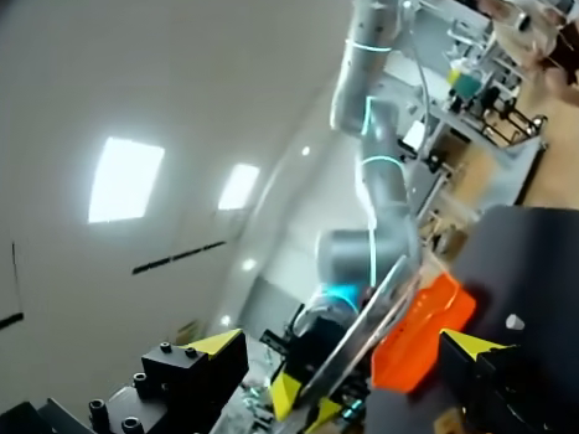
[INFO] range to the spot at (210, 232): 3.3m
[INFO] the spot at (537, 137) depth value: 1.4m
[INFO] Distance (the spot at (210, 232), the spot at (258, 81)): 1.9m
[INFO] the spot at (356, 288) distance from viewpoint: 0.4m
[INFO] the spot at (309, 246) depth value: 5.5m
[INFO] farther target (the spot at (429, 164), the spot at (258, 81)): the spot at (429, 164)
